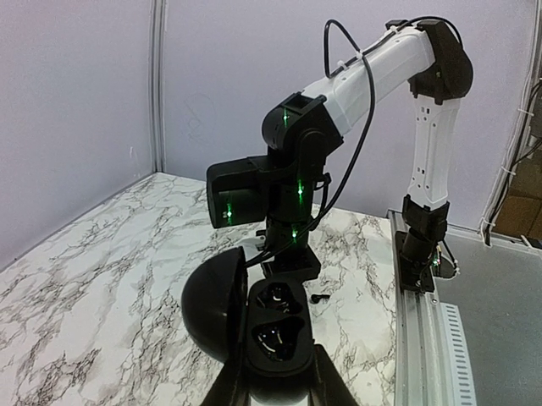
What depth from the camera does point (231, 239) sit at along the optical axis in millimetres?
567

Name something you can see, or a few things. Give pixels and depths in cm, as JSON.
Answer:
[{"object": "case lid", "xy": [208, 309], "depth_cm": 7.9}, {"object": "charging case", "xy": [273, 338], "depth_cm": 8.4}]

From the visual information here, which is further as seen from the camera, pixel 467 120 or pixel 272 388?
pixel 467 120

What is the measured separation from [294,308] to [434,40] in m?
0.35

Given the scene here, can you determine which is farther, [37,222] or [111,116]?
[111,116]

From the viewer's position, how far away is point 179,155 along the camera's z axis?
2.846 ft

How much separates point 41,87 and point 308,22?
2.061ft

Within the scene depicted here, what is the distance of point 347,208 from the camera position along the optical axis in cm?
77.4

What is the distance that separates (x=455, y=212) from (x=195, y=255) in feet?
2.16

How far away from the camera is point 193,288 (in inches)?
3.41

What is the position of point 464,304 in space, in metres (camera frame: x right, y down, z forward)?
(0.348, 0.177, 0.430)

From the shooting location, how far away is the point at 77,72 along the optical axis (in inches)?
19.77

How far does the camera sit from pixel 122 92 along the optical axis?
663mm

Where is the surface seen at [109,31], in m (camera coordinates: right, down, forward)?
(-0.424, -0.451, 0.546)

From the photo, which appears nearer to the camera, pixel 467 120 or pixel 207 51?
pixel 467 120

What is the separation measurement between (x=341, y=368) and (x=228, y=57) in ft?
2.44

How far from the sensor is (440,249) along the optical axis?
1.856ft

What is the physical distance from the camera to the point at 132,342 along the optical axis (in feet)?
1.07
